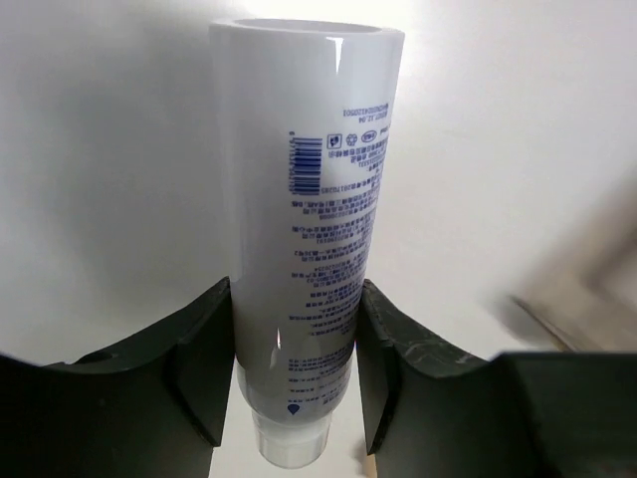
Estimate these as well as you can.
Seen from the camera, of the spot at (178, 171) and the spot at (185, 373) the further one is the spot at (178, 171).
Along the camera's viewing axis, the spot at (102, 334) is 0.19 m out.
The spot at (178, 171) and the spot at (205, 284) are 0.06 m apart.
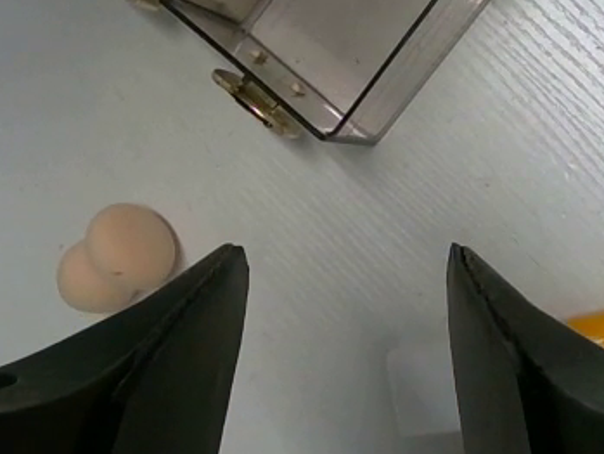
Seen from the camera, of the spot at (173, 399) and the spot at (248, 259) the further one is the spot at (248, 259).
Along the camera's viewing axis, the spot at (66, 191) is 0.34 m out.
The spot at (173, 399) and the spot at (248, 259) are 0.20 m apart.
